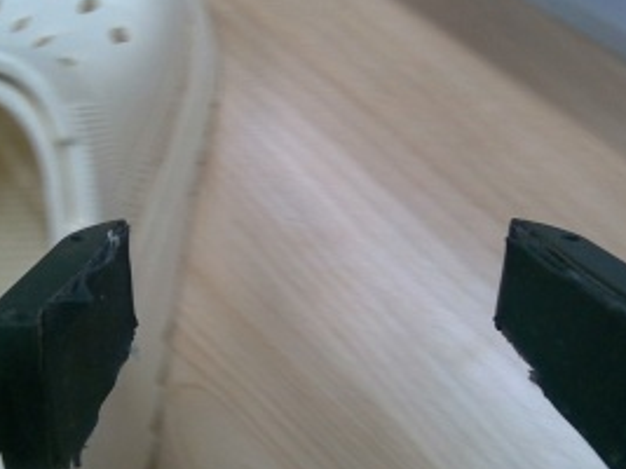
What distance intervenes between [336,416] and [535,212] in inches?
4.36

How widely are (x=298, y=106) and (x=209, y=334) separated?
4.31 inches

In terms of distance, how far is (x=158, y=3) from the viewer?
0.612ft

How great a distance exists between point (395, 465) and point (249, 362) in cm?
6.1

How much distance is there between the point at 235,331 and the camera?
0.643 ft

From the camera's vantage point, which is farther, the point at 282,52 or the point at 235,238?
the point at 282,52

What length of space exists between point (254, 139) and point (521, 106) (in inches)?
4.61

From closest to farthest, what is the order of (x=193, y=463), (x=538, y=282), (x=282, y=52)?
(x=538, y=282) → (x=193, y=463) → (x=282, y=52)

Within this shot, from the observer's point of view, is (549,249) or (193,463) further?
(193,463)

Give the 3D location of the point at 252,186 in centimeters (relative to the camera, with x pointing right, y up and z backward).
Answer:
(-2.7, 2.1, -21.9)

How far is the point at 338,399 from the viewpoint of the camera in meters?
0.18

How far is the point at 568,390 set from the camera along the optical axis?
0.08 metres

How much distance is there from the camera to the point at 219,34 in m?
0.25

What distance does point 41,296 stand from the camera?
0.07m

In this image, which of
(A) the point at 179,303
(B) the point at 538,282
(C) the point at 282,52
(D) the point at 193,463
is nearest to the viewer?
(B) the point at 538,282

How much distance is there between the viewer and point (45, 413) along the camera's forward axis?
64 mm

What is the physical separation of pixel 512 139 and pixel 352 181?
0.228ft

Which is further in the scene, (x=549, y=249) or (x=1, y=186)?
(x=1, y=186)

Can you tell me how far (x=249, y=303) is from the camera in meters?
0.20

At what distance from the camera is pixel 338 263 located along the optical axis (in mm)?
204

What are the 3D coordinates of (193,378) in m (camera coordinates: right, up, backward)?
(-0.045, -0.054, -0.190)

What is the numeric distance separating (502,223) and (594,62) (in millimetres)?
92

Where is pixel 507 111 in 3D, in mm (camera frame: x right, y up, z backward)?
(84, 53, -226)
